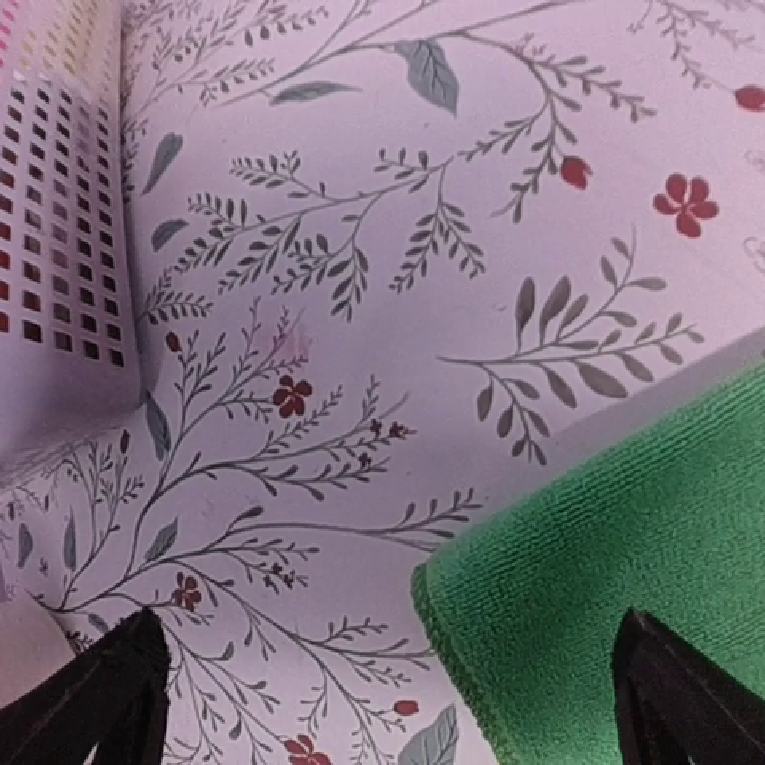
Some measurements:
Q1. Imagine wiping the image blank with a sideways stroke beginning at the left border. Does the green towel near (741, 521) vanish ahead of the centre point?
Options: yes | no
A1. no

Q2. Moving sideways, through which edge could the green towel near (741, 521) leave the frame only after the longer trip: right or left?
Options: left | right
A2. left

